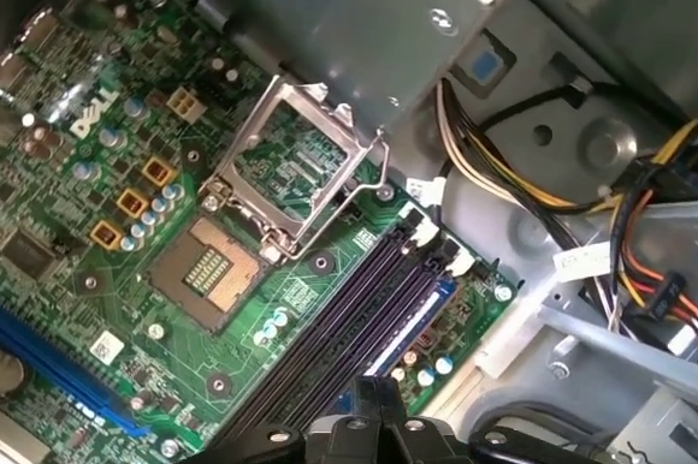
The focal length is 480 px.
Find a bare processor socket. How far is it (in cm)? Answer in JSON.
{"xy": [211, 272], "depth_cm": 21.8}
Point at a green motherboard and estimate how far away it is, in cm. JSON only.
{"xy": [112, 269], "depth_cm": 21.7}
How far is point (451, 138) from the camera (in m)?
0.21
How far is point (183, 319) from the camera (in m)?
0.22
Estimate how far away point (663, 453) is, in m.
0.19
